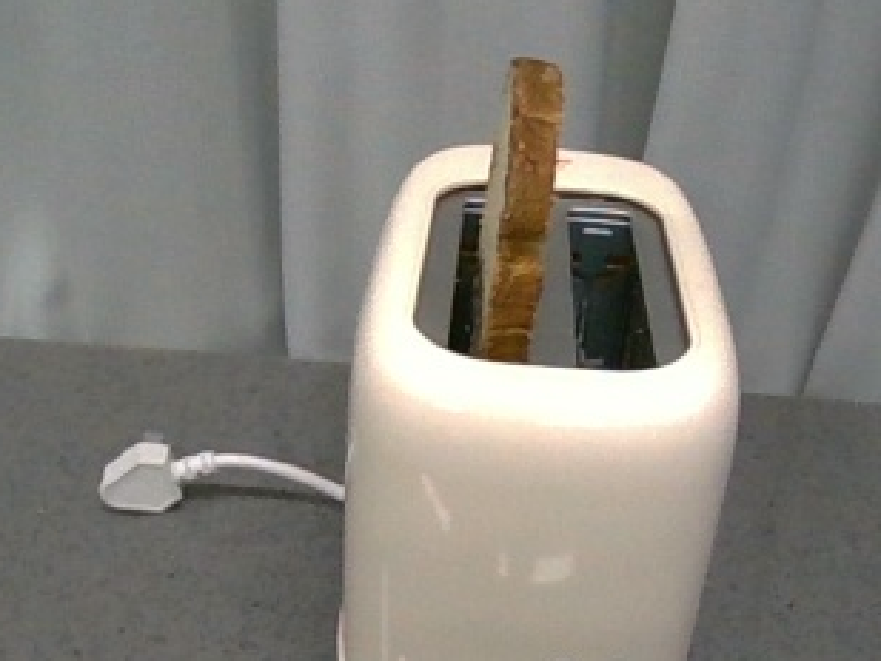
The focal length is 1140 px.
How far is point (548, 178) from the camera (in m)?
0.340
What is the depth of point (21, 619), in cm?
48.9
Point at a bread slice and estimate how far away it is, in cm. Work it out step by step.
Pixel: (517, 200)
Endpoints: (498, 360), (536, 60)
Size in pixels = sqrt((536 - 498)^2 + (360 - 60)^2) = 302 px
Physical size: about 9.7 cm
Distance from the camera = focal length * physical size / size in pixels = 1140 * 9.7 / 302 = 36.6 cm
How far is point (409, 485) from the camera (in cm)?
36.3
